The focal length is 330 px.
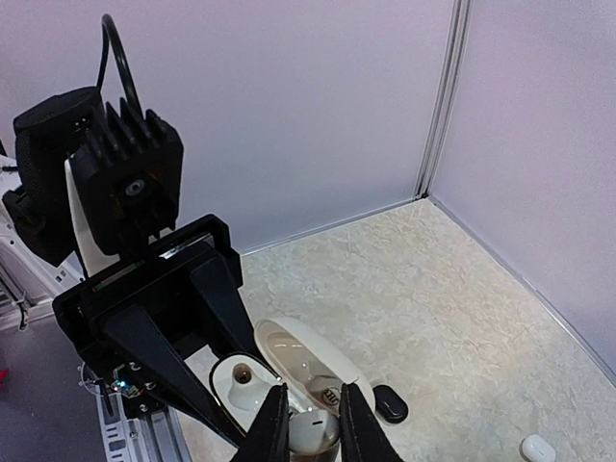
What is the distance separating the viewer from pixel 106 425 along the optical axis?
36.7 cm

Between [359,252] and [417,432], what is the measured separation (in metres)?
0.38

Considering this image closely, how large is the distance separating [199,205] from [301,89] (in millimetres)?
283

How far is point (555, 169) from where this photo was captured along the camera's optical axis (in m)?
0.51

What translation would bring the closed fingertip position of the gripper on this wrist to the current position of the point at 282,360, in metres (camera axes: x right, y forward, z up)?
(-0.011, 0.017, 0.006)

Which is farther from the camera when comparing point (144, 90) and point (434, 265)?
point (434, 265)

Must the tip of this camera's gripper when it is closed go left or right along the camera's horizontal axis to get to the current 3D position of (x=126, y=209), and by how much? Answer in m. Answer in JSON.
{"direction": "left", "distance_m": 0.061}

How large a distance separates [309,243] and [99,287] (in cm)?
56.9

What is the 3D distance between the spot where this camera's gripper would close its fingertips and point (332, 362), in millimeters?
14

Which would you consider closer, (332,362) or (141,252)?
(332,362)

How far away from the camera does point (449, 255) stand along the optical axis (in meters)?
0.68

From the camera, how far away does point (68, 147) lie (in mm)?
144

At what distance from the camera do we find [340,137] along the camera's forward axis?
65.1 cm

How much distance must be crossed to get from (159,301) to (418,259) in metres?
0.60

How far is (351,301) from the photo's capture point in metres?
0.58

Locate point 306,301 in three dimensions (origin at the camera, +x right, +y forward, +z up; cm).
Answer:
(-0.5, 57.5, -12.8)

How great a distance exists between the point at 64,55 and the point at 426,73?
69.7cm

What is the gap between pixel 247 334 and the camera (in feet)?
0.42

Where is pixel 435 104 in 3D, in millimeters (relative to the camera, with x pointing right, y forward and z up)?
(305, 716, 303)

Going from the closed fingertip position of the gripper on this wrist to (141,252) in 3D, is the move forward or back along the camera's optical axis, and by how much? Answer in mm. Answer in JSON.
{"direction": "forward", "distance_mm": 53}

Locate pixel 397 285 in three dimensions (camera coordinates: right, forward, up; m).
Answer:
(0.169, 0.609, -0.107)

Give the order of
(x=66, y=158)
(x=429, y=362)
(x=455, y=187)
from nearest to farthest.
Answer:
(x=66, y=158) < (x=429, y=362) < (x=455, y=187)

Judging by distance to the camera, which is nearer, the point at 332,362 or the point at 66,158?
the point at 332,362

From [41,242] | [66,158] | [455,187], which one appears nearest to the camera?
[66,158]

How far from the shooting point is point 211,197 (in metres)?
0.60

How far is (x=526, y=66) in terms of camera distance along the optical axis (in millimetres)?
490

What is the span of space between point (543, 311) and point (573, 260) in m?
0.12
